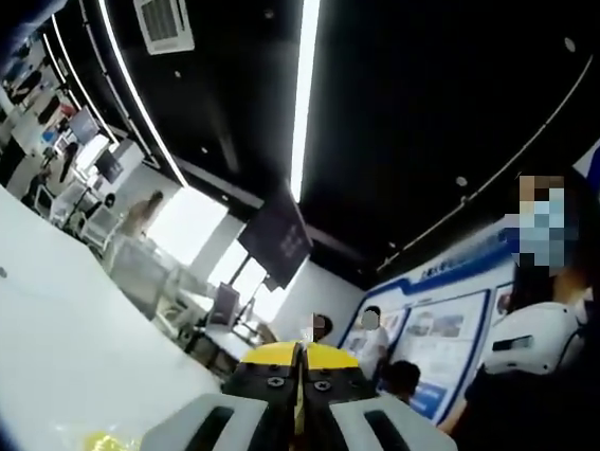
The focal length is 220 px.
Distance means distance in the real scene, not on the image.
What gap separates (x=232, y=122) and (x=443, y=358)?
3527 millimetres

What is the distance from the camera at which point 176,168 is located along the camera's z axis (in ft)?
14.950

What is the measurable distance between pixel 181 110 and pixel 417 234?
4.120 m

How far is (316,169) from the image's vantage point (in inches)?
113.56

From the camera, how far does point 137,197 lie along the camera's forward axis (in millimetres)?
4897

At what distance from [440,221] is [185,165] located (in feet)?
16.223

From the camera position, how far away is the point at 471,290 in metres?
1.458

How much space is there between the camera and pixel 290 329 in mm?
4377

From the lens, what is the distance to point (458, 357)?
1.110m

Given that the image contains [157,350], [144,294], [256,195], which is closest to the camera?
[157,350]

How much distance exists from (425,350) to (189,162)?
526.9 centimetres

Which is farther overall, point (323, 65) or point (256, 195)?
point (256, 195)

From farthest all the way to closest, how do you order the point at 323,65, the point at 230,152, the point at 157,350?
1. the point at 230,152
2. the point at 323,65
3. the point at 157,350

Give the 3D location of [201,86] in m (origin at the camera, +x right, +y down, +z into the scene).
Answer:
(-1.262, -1.811, 2.284)

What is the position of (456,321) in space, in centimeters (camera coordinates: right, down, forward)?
(131.8, 78.4, 141.6)

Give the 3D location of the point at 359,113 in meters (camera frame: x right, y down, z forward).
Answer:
(0.554, -1.059, 1.882)

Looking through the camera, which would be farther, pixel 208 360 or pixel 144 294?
pixel 208 360

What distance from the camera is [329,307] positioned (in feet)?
15.553

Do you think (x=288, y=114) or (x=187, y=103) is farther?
(x=187, y=103)

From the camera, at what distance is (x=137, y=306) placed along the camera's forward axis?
1.162m

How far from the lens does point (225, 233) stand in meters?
5.214

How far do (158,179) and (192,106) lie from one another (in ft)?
11.467

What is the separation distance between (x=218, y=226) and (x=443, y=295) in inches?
192.31
